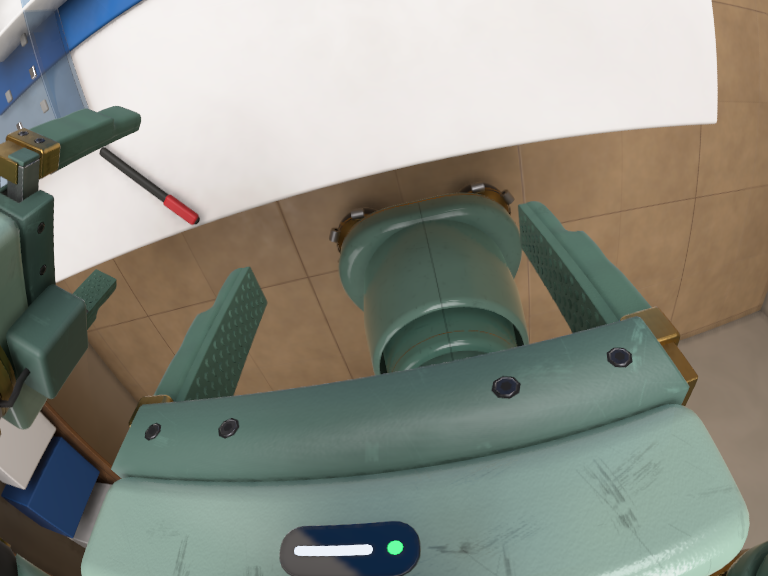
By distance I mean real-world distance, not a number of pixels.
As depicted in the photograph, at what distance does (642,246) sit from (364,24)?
133.1 cm

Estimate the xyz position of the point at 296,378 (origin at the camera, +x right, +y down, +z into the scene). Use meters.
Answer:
(-0.360, 0.372, 1.511)

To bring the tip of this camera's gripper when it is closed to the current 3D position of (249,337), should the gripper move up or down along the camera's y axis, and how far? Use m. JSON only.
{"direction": "down", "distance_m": 0.032}

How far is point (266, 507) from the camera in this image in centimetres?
4.9

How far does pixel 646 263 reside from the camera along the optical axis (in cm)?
121.1

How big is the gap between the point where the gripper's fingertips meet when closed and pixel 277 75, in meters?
0.220

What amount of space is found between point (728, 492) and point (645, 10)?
391 millimetres

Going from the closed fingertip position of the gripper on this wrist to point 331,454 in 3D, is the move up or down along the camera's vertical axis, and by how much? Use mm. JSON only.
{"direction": "down", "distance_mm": 39}

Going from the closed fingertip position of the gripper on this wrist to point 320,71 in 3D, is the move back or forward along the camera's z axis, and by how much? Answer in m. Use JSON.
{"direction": "forward", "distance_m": 0.121}

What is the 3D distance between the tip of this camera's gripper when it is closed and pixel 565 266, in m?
0.073

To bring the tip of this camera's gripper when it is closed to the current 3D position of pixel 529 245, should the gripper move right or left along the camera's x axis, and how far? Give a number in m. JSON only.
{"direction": "right", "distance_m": 0.054}

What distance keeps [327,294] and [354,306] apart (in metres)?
0.103

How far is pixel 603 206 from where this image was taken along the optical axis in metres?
1.090

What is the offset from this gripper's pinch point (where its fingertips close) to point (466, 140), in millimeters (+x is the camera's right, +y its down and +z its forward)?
(71, -114, 155)

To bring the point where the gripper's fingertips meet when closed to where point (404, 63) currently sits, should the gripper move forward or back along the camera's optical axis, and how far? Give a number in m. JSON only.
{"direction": "forward", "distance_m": 0.118}

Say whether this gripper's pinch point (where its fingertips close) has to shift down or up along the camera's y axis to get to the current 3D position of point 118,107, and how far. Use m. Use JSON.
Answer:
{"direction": "up", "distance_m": 0.085}

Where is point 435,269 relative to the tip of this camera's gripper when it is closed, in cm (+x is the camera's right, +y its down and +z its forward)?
(9.5, -2.1, 54.7)

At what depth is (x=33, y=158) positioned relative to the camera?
91 millimetres

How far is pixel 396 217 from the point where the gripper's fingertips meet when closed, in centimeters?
72.6

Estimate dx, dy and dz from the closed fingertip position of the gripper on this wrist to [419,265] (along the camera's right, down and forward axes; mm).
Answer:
(67, -30, 569)
